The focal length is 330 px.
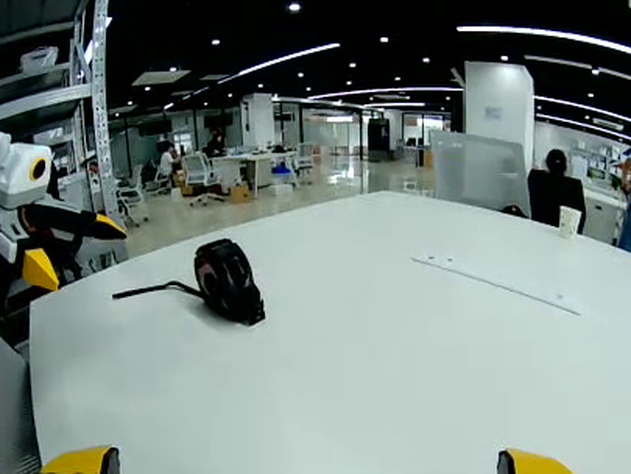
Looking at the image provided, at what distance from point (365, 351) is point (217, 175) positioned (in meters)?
4.982

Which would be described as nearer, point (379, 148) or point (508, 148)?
point (508, 148)

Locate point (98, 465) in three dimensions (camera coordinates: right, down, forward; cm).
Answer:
(-7.0, 6.9, 6.8)

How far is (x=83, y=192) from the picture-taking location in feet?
3.859

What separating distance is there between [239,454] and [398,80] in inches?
235.10

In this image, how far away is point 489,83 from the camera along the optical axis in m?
3.425

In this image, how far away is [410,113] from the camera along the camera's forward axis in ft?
17.261

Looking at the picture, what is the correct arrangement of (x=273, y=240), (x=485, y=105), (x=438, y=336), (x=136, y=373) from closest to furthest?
(x=136, y=373), (x=438, y=336), (x=273, y=240), (x=485, y=105)

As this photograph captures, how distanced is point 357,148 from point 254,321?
5336 mm

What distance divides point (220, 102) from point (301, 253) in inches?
234.51

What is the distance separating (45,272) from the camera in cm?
19.7

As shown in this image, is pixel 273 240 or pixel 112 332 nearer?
pixel 112 332

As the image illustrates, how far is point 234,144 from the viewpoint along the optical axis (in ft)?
19.025

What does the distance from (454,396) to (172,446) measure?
8.89 inches

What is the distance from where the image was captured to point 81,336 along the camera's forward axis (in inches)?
13.53

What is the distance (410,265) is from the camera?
1.555ft

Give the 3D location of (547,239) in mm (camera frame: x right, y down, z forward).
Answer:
(503, -16, 590)

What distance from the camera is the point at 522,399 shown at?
0.212 metres

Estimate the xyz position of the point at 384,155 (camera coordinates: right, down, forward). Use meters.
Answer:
(1.109, -1.359, 5.212)

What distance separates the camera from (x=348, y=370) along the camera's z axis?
0.269m

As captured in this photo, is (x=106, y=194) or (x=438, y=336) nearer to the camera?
(x=438, y=336)

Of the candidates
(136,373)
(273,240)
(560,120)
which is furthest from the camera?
(560,120)

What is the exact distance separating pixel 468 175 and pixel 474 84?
131.75 inches
